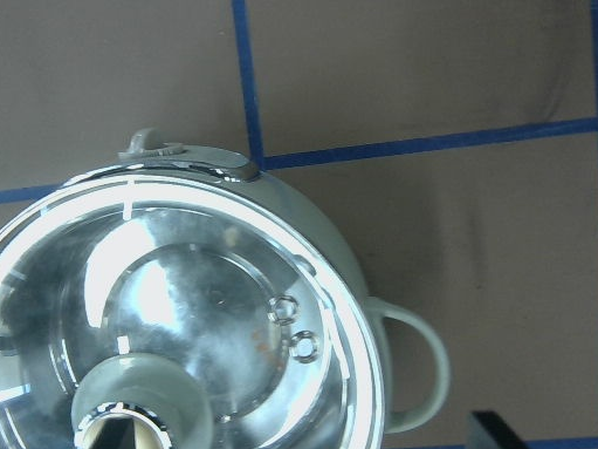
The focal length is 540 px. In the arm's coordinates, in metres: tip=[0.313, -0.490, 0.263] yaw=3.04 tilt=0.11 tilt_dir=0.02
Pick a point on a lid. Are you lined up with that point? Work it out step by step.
Lid: pixel (162, 283)
Spot straight below the gripper: (307, 299)
Offset right in the picture ≈ -0.089 m
Offset up in the picture ≈ 0.005 m
Picture right, in the arm's axes = (cos(yaw), sin(yaw)) = (cos(3.04), sin(3.04)) = (-0.995, 0.101)
Picture up, in the arm's axes = (-sin(yaw), cos(yaw)) = (-0.101, -0.995)
Move = offset right × picture right + offset up × picture up = -0.089 × (-0.995, 0.101) + 0.005 × (-0.101, -0.995) = (0.088, -0.014) m
New position = tip + move = (0.313, -0.490) + (0.088, -0.014) = (0.401, -0.504) m
Distance to move = √(0.088² + (-0.014)²) = 0.089 m
Lined up (within 0.02 m)? 0.089 ≥ 0.02, so no
